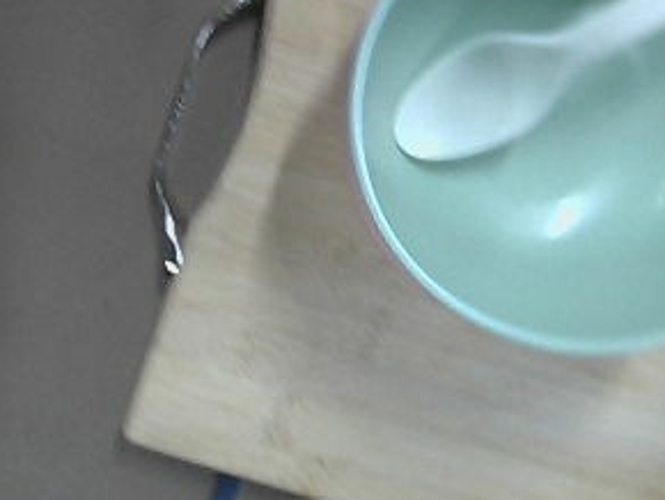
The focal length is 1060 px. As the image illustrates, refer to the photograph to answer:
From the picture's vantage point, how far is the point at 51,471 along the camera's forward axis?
14.42 inches

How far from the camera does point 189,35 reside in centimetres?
36.0

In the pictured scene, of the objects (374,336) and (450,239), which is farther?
(374,336)

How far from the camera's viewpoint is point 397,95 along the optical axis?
331 millimetres

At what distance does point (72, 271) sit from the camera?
36.1 cm

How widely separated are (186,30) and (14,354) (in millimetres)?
128

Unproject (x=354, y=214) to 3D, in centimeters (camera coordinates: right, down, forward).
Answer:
(0.7, -1.2, 36.6)

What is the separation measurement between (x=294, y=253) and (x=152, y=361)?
0.06m

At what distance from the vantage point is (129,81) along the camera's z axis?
1.174ft

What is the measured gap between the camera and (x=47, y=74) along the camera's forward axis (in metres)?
0.35

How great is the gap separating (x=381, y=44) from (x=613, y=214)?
0.325 ft

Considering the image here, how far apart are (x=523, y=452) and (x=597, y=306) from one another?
8.5 cm

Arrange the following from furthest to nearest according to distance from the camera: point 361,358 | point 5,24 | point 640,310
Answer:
point 361,358 → point 5,24 → point 640,310

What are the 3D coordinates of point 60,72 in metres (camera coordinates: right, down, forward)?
(-0.093, -0.061, 0.353)

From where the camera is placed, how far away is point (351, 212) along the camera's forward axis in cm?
36.6

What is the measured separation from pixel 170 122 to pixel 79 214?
0.04 meters

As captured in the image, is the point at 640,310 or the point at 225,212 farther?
the point at 225,212

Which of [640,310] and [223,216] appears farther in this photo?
[223,216]

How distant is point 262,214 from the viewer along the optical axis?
360mm

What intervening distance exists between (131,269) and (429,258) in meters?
0.11

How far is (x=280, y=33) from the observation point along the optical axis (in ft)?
1.16

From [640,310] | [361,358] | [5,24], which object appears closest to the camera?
[640,310]

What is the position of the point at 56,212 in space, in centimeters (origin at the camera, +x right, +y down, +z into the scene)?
(-9.5, -1.3, 35.7)
